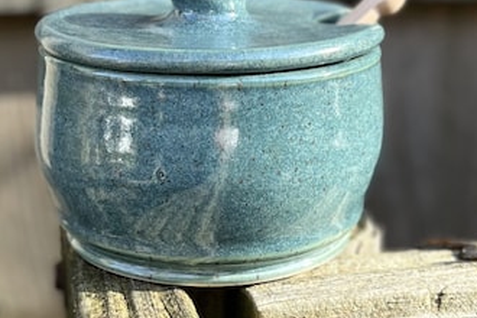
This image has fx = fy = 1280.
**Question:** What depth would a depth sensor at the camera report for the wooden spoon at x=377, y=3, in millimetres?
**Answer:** ~458 mm

